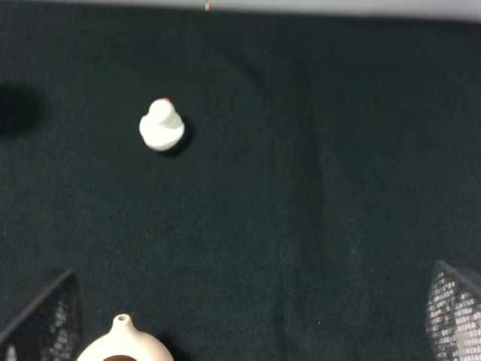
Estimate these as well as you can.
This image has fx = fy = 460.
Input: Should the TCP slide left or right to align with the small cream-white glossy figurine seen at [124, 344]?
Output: My answer: left.
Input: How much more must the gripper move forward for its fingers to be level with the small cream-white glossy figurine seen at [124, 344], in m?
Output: Looks like 0.190 m.
